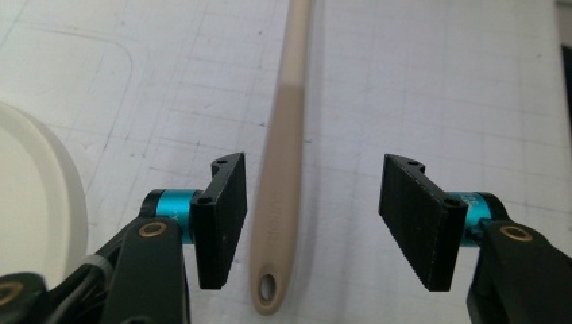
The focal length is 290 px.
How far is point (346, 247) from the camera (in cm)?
15.7
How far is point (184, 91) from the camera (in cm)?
18.8
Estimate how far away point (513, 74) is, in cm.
18.6
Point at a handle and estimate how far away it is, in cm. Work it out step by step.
Location: (277, 209)
Edge pixels: (265, 155), (301, 158)
Span in pixels = sqrt((301 - 265)^2 + (158 - 155)^2) = 36 px
Actual span ≈ 2.0 cm
Distance from the camera = focal length * actual span / span in pixels = 290 * 2.0 / 36 = 16.1 cm
